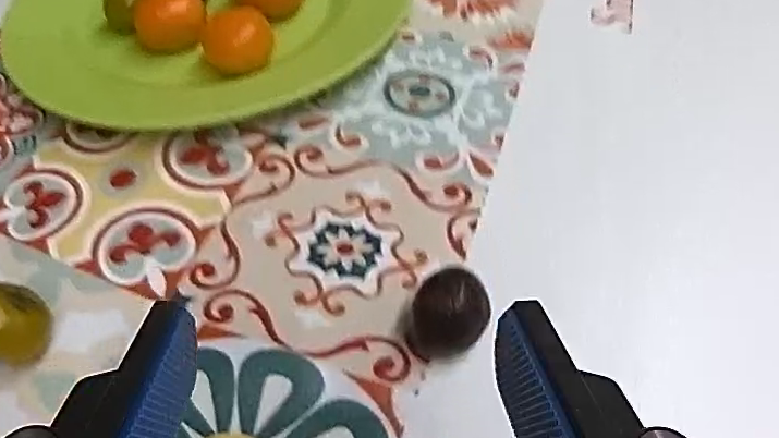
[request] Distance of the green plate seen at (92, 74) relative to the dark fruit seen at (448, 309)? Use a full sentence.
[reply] In the real scene, the dark fruit seen at (448, 309) and the green plate seen at (92, 74) are separated by 0.20 m, point to point.
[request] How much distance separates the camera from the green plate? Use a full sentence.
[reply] The range from the camera to the green plate is 0.31 m.
